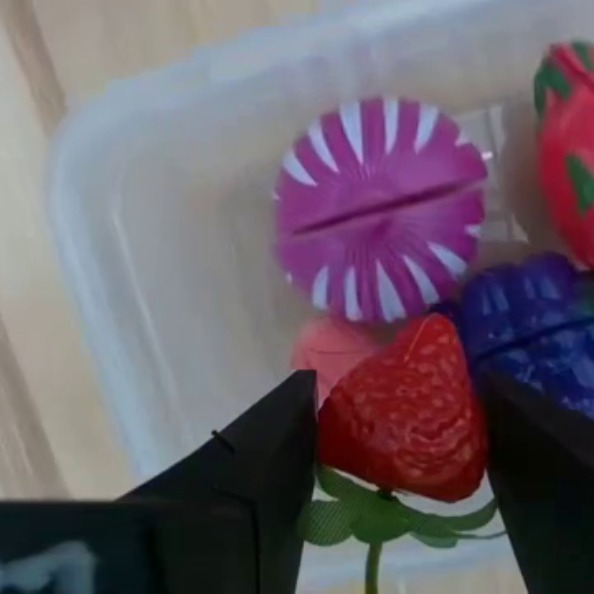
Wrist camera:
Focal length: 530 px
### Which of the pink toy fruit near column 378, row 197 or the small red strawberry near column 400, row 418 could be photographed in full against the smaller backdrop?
The small red strawberry

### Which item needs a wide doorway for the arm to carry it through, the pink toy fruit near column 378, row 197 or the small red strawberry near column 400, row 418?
The pink toy fruit

